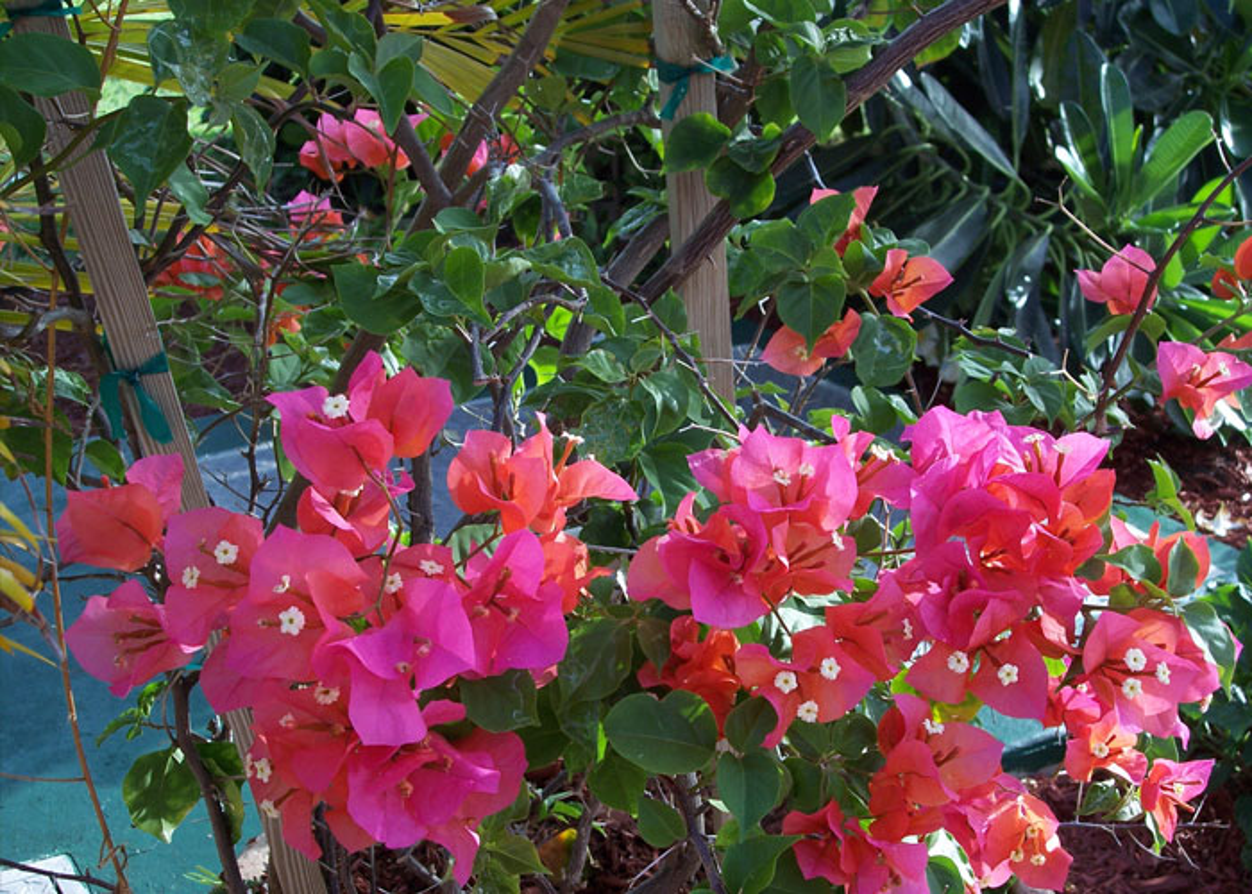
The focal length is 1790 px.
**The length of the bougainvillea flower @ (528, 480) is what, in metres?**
0.102 metres

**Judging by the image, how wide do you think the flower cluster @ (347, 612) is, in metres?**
0.264 metres

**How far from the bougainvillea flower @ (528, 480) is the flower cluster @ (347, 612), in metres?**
0.124 metres

